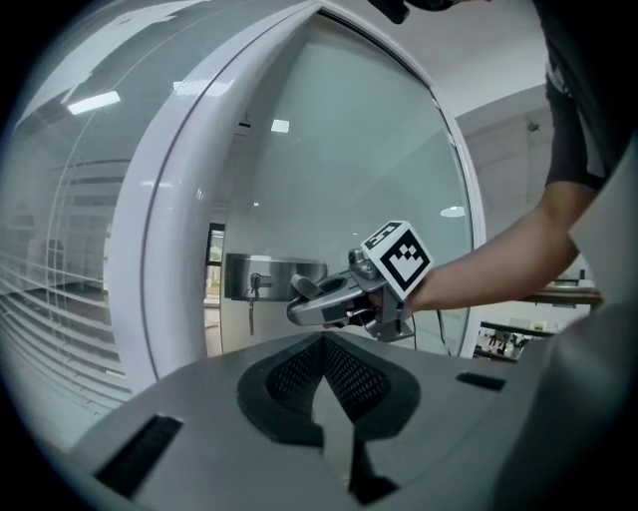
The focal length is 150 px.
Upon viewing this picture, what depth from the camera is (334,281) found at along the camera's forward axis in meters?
0.22

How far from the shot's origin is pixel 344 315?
0.17 meters

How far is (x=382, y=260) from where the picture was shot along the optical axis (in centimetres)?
14.6

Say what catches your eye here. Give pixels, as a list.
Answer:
- handle plate (270, 274)
- key (251, 300)

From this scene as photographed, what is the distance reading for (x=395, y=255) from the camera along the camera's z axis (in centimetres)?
14.8

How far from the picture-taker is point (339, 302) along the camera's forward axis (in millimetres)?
166

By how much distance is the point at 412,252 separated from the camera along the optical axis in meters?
0.15

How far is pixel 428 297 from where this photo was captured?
178mm

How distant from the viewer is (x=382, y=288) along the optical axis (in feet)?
0.49

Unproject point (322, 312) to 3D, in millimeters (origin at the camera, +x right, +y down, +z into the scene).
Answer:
(3, 67, 171)
